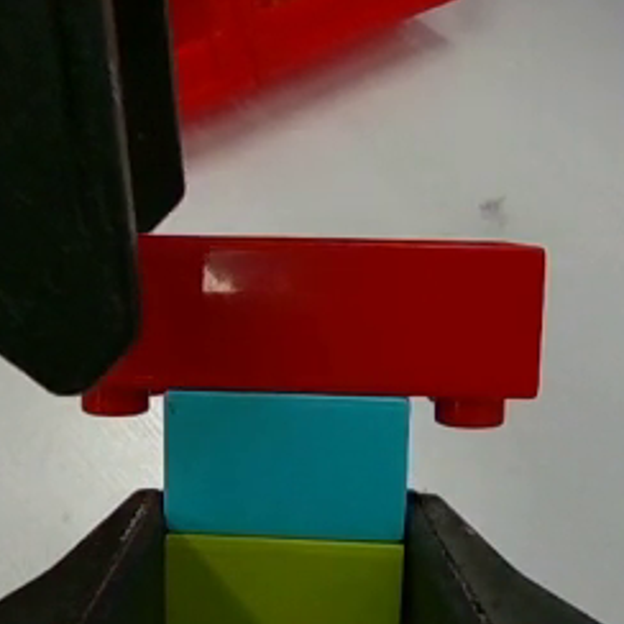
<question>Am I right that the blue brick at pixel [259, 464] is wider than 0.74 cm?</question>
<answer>Yep.</answer>
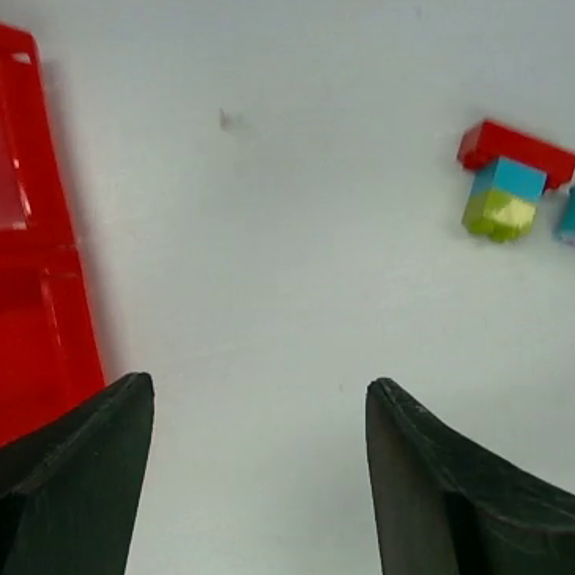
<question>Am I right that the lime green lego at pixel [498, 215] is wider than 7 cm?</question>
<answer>Nope.</answer>
